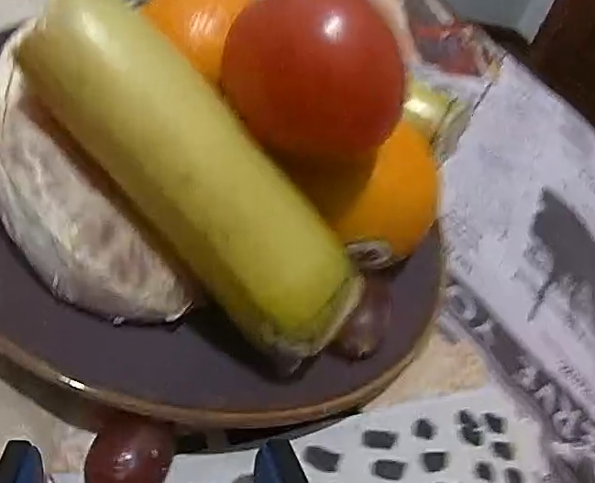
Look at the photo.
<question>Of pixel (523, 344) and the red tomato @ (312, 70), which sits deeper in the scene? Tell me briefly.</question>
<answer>Pixel (523, 344).</answer>
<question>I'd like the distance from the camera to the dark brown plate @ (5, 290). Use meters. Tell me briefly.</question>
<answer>Approximately 0.126 meters.</answer>
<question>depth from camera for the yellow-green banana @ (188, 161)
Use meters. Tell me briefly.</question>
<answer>Roughly 0.126 meters.</answer>
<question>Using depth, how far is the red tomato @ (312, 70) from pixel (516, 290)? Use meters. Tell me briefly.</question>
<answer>Looks like 0.153 meters.</answer>
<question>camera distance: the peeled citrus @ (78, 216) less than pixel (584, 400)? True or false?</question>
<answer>true</answer>
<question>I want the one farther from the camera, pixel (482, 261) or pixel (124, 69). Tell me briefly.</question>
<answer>Farther: pixel (482, 261)</answer>
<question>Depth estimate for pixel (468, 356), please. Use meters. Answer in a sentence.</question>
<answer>It's 0.196 meters away.</answer>
